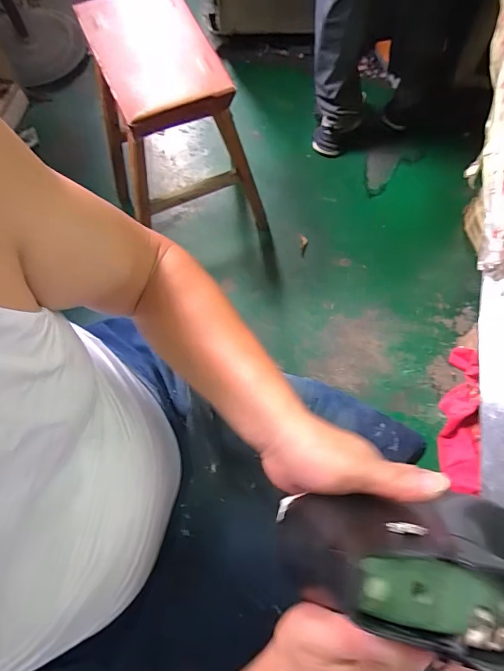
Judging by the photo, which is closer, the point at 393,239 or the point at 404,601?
the point at 404,601

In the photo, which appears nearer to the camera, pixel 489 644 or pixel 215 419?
pixel 489 644

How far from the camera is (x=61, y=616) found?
0.32m

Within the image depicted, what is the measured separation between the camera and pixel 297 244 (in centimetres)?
125.7

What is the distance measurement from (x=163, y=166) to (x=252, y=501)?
1.19 metres

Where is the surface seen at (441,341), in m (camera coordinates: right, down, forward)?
(0.526, 0.017, 1.104)

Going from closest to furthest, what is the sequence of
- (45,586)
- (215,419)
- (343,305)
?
(45,586)
(215,419)
(343,305)

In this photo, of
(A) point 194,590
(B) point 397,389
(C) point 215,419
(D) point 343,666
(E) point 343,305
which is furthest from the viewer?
(E) point 343,305

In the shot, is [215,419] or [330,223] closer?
[215,419]

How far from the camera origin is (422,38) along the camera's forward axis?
4.027 ft

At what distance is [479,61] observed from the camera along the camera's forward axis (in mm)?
1270

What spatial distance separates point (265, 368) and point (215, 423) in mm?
230

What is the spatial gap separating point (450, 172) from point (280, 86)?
651 millimetres

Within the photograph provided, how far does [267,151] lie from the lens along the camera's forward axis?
53.39 inches

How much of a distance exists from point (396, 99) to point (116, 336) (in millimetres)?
1214

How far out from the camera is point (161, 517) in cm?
42.6

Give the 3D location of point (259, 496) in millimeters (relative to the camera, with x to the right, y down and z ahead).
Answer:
(12, 227, 568)

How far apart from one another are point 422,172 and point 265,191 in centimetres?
50.2

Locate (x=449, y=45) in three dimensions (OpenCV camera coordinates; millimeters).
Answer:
(600, -870, 1253)

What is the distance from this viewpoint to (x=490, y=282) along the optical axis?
47.7cm

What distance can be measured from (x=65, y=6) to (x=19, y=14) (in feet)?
1.45

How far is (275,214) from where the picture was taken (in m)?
1.29

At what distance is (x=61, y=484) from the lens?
30.8 centimetres
